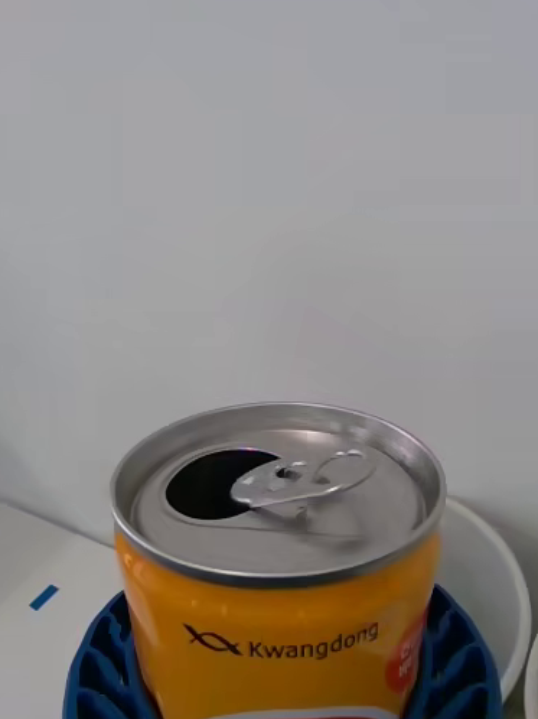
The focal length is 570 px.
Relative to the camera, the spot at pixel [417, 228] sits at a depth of 32.2 centimeters.
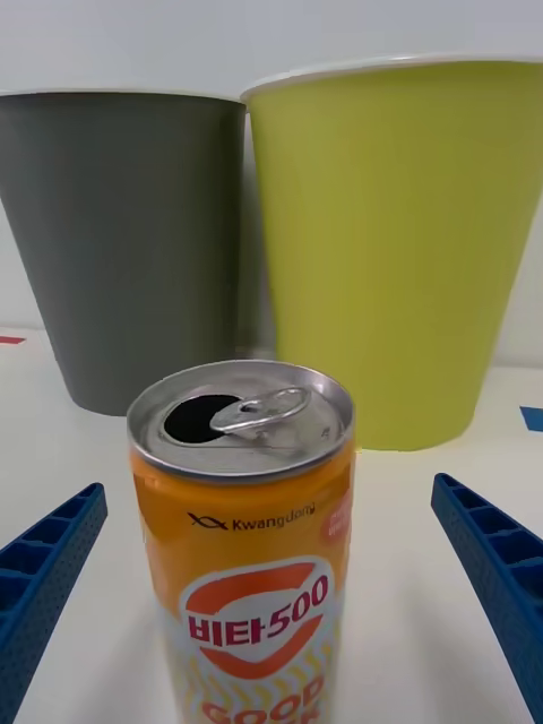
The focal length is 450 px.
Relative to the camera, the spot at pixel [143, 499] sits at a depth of 9.2 centimeters.
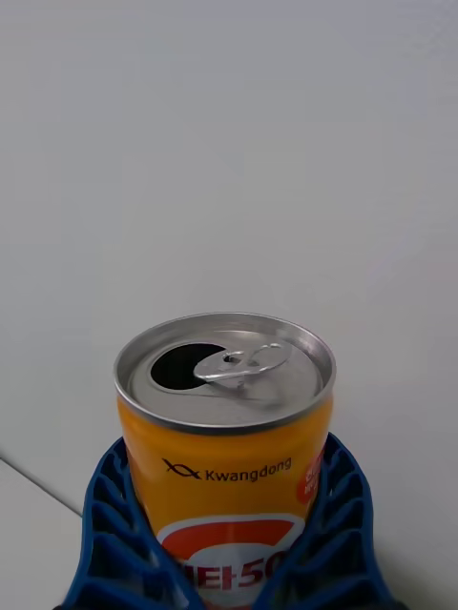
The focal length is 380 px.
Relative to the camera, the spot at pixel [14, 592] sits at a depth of 44.6 centimeters.
